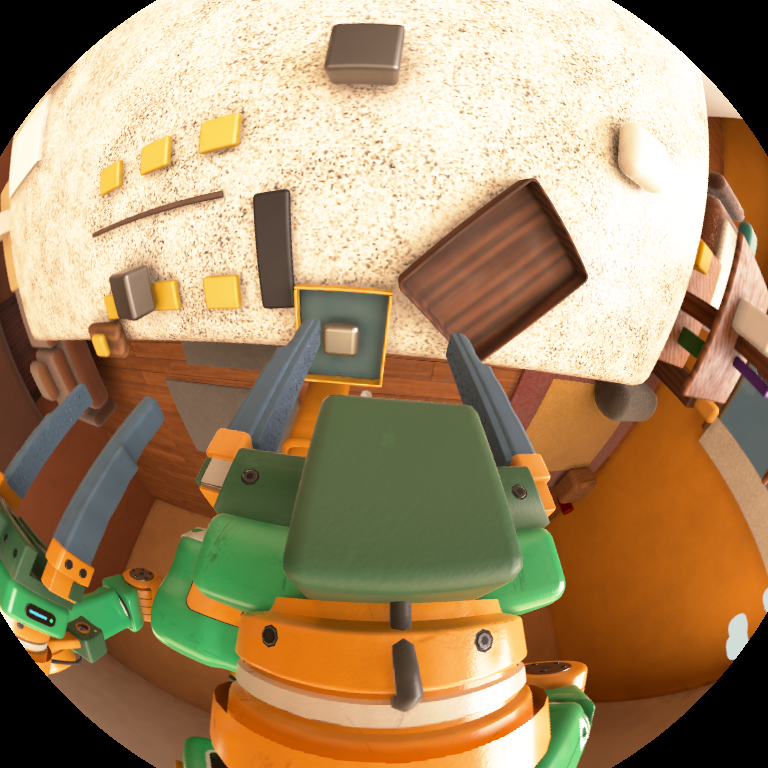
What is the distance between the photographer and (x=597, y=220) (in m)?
0.249

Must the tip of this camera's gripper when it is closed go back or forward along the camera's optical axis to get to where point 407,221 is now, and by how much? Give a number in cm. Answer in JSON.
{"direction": "forward", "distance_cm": 11.5}

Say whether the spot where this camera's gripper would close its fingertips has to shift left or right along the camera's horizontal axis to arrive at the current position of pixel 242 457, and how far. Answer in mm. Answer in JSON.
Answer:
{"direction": "left", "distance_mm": 37}

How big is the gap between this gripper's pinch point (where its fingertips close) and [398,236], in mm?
197

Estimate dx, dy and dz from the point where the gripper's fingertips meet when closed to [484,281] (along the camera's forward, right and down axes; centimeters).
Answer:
(15.3, 13.1, -10.5)

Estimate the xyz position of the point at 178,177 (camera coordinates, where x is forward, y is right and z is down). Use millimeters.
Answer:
(216, -287, -289)

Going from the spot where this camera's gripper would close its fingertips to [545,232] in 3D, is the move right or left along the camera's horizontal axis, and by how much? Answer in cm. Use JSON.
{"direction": "right", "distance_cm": 21.2}

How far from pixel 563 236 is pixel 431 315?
0.700ft

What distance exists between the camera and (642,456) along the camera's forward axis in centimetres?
168.9

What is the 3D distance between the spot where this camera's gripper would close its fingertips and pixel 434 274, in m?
0.196

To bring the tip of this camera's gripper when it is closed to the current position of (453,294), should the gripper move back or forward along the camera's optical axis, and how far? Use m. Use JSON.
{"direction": "forward", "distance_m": 0.165}

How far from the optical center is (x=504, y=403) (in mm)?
107

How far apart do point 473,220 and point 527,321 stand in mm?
156

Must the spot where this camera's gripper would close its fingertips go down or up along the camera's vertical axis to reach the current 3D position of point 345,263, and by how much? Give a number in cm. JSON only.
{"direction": "up", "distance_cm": 12.2}

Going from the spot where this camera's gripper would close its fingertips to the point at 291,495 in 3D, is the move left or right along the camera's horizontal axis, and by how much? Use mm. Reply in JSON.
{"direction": "left", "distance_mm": 21}

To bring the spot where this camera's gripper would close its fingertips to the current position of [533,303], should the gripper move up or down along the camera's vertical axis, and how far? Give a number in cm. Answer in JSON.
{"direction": "up", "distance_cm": 8.6}

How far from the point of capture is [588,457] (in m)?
2.023

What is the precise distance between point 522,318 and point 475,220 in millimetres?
157

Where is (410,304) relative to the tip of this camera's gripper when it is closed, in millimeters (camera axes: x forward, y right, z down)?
(179, 35, -76)

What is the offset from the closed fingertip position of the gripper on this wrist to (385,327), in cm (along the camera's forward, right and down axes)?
(17.9, 0.1, -4.4)
